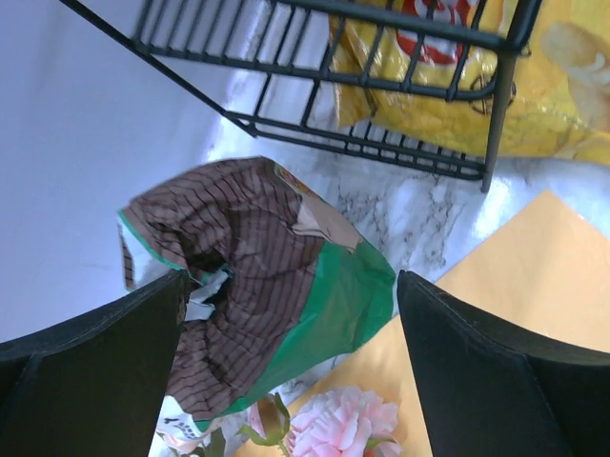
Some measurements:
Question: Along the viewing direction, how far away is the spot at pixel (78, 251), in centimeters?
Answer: 27.4

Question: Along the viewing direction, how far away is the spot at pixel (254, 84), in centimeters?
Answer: 33.6

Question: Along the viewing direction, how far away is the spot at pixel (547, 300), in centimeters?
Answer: 23.3

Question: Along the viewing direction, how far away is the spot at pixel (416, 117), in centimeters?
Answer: 23.1

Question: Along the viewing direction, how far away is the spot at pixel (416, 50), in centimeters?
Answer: 13.9

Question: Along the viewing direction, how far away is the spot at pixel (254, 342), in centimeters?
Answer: 17.2

